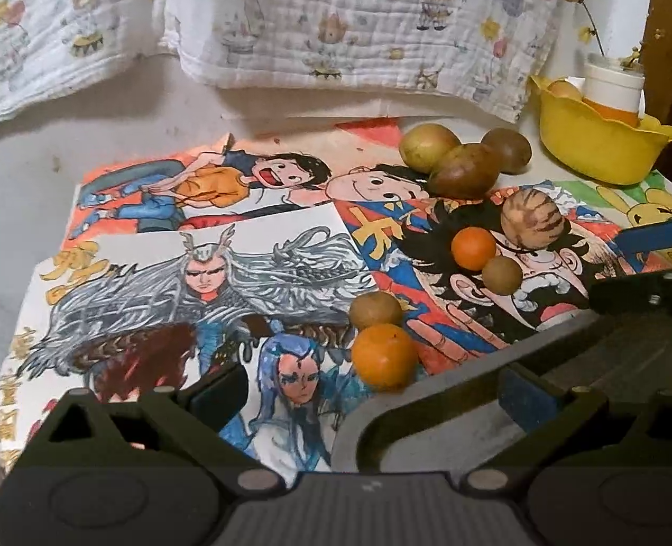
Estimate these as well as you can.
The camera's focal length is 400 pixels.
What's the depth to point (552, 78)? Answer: 46.9 cm
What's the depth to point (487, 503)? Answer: 4.9 cm
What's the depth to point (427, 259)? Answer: 28.6 cm
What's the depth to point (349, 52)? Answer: 36.3 cm
